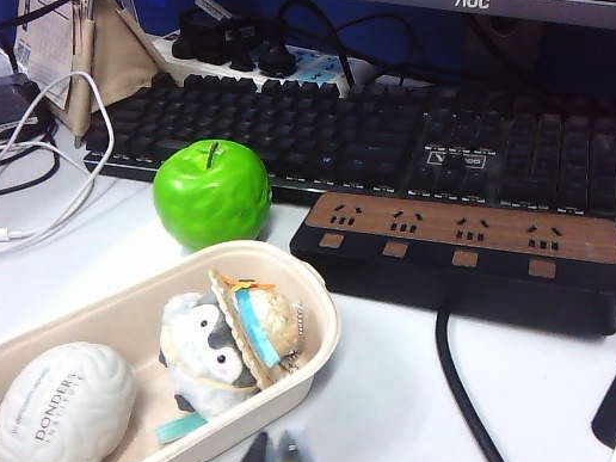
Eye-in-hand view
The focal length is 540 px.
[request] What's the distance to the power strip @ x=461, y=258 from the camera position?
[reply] ~32.1 centimetres
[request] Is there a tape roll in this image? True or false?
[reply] false
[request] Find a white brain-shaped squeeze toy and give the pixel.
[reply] x=62, y=417
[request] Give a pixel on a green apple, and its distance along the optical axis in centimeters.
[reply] x=211, y=192, 35.1 centimetres
